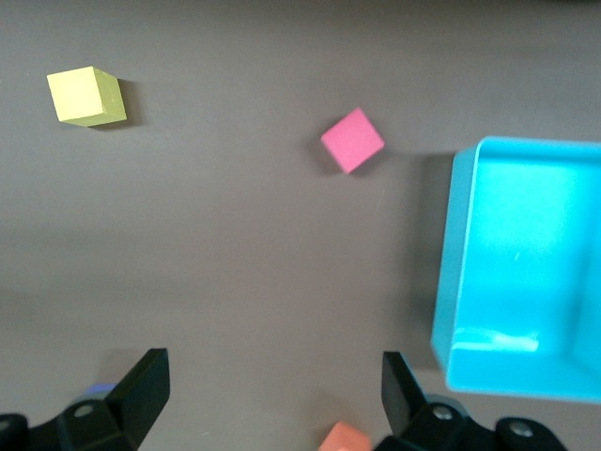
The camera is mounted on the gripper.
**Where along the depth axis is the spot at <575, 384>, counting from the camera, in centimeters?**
47.0 centimeters

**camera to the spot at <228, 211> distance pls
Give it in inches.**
21.6 inches

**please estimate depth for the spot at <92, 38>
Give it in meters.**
0.520 meters

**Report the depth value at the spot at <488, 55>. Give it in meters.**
0.500 meters

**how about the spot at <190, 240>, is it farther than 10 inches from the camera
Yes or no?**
yes

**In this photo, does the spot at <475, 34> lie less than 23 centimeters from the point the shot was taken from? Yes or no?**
no

